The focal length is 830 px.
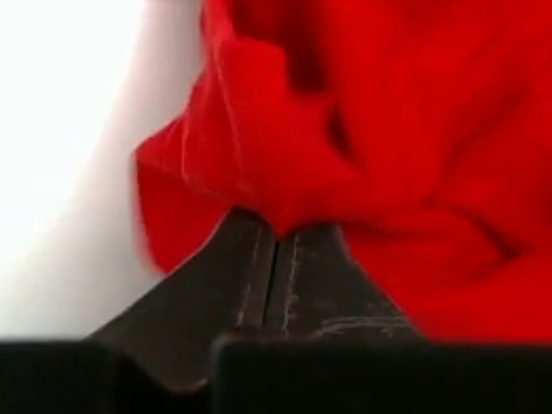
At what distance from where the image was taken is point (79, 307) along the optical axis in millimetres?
304

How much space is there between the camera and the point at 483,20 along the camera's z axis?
0.31 metres

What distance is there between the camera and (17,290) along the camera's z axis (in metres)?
0.30

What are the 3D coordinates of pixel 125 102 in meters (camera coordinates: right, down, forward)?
(-0.055, -0.039, 0.306)

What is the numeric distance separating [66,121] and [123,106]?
0.02 m

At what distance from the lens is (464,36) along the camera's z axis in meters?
0.30

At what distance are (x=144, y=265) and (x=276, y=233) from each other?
198mm

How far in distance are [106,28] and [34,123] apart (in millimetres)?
43

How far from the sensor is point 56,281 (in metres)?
0.30

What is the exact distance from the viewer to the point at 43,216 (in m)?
0.30

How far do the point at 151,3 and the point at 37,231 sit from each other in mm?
93

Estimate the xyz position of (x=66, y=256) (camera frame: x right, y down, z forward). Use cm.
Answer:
(-7.4, 1.7, 30.2)

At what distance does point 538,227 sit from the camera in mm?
268

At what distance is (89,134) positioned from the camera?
0.993ft

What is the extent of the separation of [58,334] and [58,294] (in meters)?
0.01

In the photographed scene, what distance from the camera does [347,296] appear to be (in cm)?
9.4

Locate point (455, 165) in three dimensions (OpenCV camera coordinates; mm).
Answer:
(62, -14, 282)
